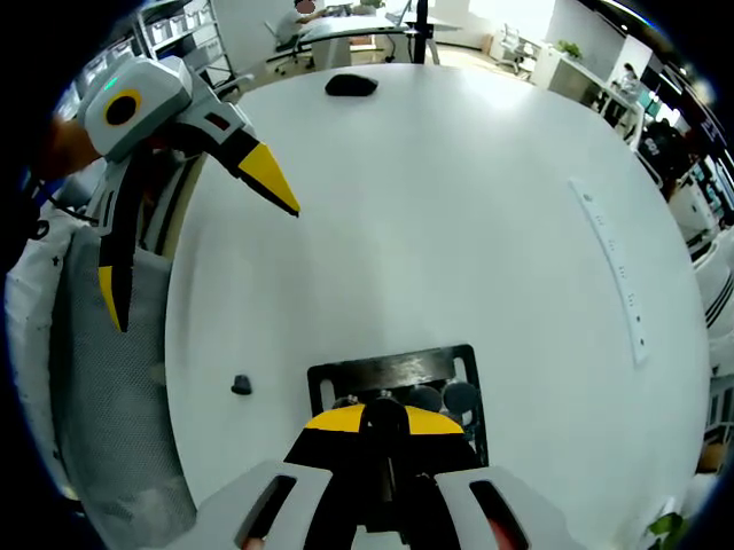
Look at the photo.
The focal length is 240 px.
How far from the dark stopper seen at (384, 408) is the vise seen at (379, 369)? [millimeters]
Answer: 36mm
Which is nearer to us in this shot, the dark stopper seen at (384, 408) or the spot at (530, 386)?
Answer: The dark stopper seen at (384, 408), I think.
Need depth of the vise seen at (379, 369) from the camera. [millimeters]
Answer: Depth: 150mm.
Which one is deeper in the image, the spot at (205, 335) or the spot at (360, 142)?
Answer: The spot at (360, 142) is further.
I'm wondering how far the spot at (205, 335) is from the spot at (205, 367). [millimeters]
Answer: Somewhere around 33mm.
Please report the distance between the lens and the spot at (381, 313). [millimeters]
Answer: 207mm, roughly.
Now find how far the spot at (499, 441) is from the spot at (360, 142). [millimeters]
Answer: Estimated: 373mm.
